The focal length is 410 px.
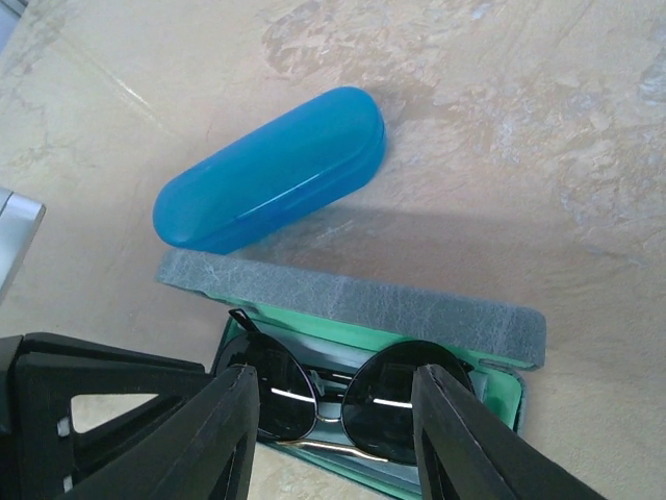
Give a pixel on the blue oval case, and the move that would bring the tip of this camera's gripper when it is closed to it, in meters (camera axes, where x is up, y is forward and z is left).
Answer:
(272, 172), offset (0.077, 0.144, 0.036)

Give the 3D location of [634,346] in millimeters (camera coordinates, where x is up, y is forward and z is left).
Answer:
(-43, 176, -132)

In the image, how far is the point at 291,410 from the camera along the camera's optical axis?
0.658 ft

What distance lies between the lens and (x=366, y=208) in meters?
0.251

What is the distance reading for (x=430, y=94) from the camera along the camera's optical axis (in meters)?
0.263

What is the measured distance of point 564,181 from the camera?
8.36 inches

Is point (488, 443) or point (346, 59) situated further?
point (346, 59)

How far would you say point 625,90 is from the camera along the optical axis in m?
0.217

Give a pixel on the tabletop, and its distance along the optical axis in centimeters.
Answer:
(521, 125), 23.2 centimeters

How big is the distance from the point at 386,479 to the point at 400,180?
0.161 m

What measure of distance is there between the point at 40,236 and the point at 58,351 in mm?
251

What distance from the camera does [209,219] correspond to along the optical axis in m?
0.248

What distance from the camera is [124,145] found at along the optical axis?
368mm

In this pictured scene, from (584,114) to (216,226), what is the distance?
0.218 meters

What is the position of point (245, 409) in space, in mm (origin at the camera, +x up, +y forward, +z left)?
(-37, 92, 20)

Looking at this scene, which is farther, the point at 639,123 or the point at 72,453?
the point at 639,123

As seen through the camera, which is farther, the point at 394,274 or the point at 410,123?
the point at 410,123

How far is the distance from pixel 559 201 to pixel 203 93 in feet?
0.957

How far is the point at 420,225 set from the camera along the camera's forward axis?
234mm
